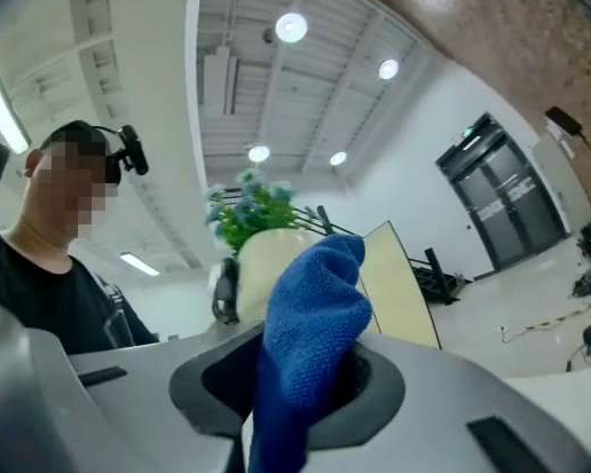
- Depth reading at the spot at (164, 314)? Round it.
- 3.2 m
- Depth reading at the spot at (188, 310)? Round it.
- 3.5 m
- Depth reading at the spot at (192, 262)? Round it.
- 3.9 m
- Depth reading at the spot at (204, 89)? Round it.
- 3.0 m
